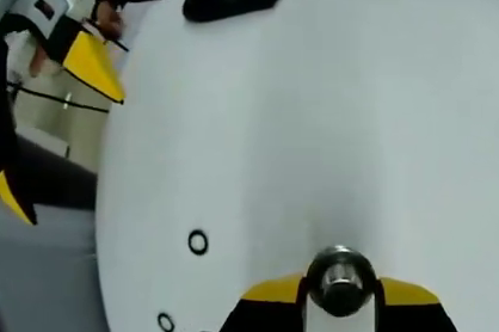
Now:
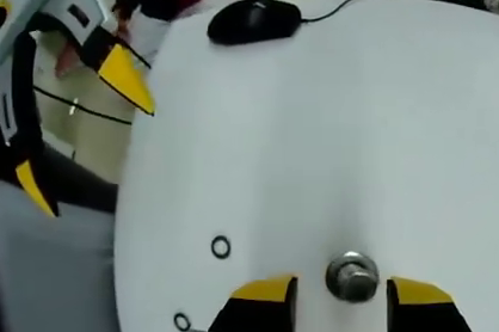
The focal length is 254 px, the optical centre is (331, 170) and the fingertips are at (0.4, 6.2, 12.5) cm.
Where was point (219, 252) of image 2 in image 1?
[197, 248]
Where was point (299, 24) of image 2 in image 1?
out of view
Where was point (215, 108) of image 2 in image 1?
[190, 89]
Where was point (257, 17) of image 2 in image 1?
out of view
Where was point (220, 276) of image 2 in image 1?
[199, 273]
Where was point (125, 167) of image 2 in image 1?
[103, 160]
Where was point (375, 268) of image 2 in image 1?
[367, 263]
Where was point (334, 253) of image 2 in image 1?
[322, 249]
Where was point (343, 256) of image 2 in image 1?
[330, 252]
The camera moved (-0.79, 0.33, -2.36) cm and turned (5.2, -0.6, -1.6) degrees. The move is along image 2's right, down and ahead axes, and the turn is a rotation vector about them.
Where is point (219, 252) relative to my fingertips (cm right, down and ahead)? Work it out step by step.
In image 1: (197, 248)
Lens distortion: too large to triangulate
Depth by eye ≈ 18.2 cm
Right of the camera ≈ -9.0 cm
Down from the camera ≈ 6.5 cm
From the fingertips = (right, down, depth) − fingertips = (-9.0, 6.5, 18.2) − (0.4, 6.2, 12.5) = (-9.4, 0.3, 5.7) cm
Would closing now pinch that exact spot? no
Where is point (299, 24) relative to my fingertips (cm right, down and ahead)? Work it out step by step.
In image 1: out of view, so can't triangulate
Depth by eye ≈ 24.5 cm
Right of the camera ≈ -3.6 cm
Down from the camera ≈ -16.1 cm
From the fingertips = (right, down, depth) − fingertips = (-3.6, -16.1, 24.5) − (0.4, 6.2, 12.5) = (-4.0, -22.3, 12.0) cm
Would closing now pinch that exact spot? no
